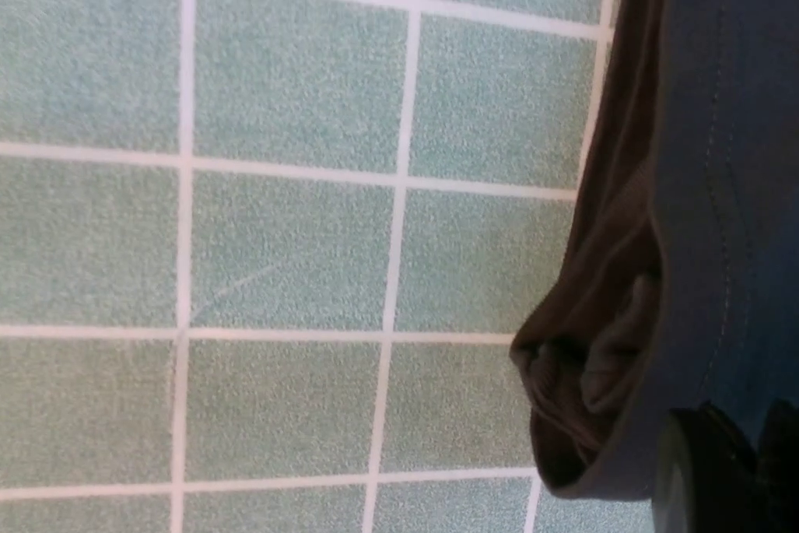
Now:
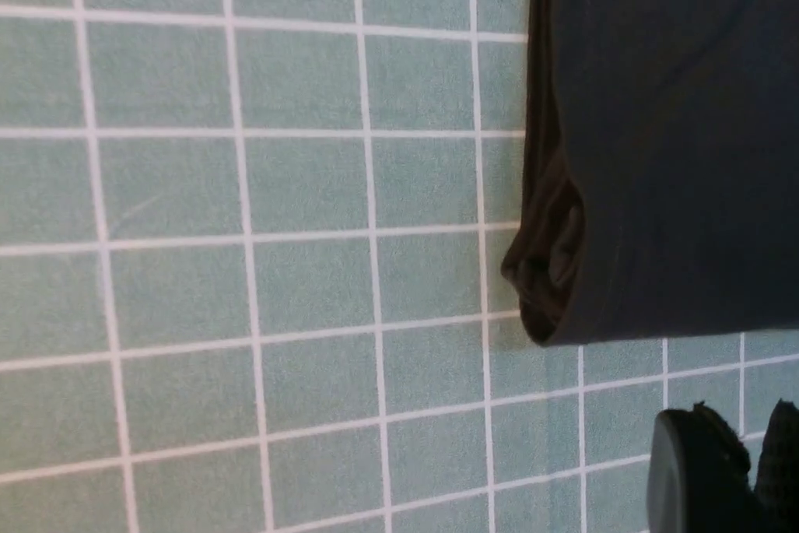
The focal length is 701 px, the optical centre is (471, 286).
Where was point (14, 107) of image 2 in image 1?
[71, 111]
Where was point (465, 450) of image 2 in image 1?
out of view
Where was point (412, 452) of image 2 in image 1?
out of view
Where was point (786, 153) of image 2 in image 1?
out of view
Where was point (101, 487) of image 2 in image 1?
out of view
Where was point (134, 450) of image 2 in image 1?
out of view
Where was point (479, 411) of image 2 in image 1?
out of view
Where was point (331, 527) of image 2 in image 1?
out of view
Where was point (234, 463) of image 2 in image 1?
out of view
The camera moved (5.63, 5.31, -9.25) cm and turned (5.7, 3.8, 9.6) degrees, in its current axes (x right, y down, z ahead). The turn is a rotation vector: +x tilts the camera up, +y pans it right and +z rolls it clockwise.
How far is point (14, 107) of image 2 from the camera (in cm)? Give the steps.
Same point in image 1: (71, 111)
Lens distortion: small
With the camera's turn undone = (71, 111) rotated by (-5.7, -3.8, -9.6) degrees = (-5, 252)
Disparity in y = 252 - 107 = 145 px
Pixels from centre = 252 - 286 = -34 px
Depth = (focal length * move down - pixels from centre * move ahead) / disparity = (701 * 5.31 - (-34) * (-9.25)) / 145 = (3722.31 - 314.5) / 145 = 3407.81 / 145 = 23.5 cm
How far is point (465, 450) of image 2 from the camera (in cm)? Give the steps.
Same point in image 1: out of view, so can't triangulate
Estimated depth ≈ 30.6 cm
